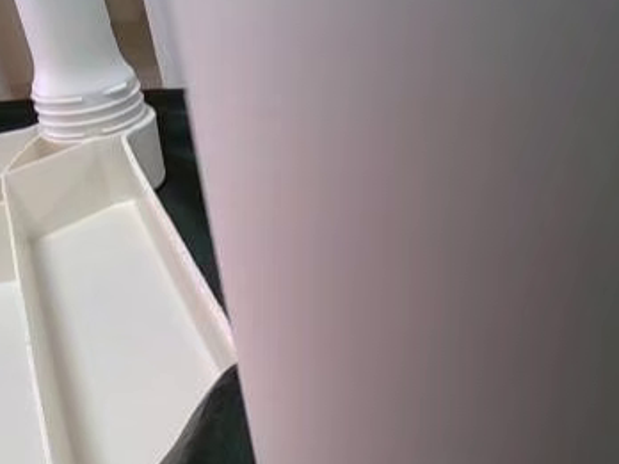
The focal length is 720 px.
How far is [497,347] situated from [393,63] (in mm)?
20

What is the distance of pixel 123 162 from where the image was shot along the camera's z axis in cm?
31.0

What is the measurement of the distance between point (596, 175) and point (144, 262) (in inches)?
9.73

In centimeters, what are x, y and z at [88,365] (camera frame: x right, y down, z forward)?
(-6.6, 4.1, 22.4)

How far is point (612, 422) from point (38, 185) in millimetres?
295

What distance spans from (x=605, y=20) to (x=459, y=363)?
0.024 m

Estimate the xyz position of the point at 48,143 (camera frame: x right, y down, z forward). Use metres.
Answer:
(-0.117, -0.040, 0.346)

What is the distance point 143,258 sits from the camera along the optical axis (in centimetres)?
27.9

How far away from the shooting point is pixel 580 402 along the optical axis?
5.0 centimetres

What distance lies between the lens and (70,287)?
0.270m

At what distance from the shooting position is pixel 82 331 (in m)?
0.243

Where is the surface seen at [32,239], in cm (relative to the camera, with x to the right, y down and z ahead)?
(-11.0, 0.3, 30.4)

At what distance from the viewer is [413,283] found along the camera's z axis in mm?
48

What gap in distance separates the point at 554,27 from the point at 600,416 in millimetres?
28

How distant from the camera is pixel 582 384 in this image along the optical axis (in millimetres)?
49

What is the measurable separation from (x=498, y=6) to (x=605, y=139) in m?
0.010

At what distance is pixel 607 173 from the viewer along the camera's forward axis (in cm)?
4.2

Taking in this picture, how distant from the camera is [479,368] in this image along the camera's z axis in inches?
1.95
